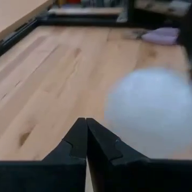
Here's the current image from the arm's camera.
(1) If you measured straight from the surface at (10, 19) to the surface at (60, 70) with a ruler, what would you get? Give it in mm. No need to be exact. Reply in plain English.
Solution: Around 419 mm.
(2) distance camera the surface at (104, 151)
Give it in mm. No need to be exact. Reply in plain English.
Solution: Roughly 66 mm from the viewpoint.
(3) The surface at (141, 60) vs the surface at (79, 99): is the first one nearer the camera?
Solution: No.
(4) Is it the case that the surface at (15, 146) is closer to the camera than the surface at (60, 70)?
Solution: Yes.
(5) What's the range from the camera to the surface at (73, 29)? Give it in mm. No need to be exact. Reply in plain English.
Solution: Around 549 mm.
(6) Give me the depth of the surface at (10, 19). Give it in mm. No need to be exact. Reply in plain English.
Solution: 627 mm.
(7) Please compute the straight-line distance between the surface at (79, 99) and the surface at (73, 29). Give it in mm. No need to be exact. Reply in plain English.
Solution: 324 mm
